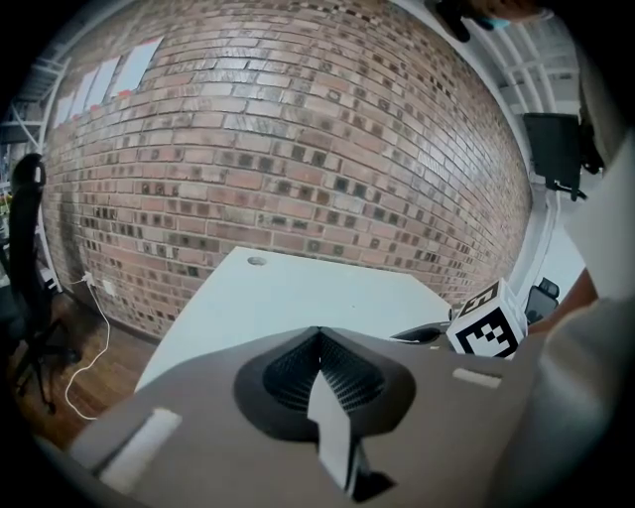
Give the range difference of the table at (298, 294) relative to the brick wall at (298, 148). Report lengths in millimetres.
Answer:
-88 mm
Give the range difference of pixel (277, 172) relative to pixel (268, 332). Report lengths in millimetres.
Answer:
225 mm
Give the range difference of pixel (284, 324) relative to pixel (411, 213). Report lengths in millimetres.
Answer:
-346 mm
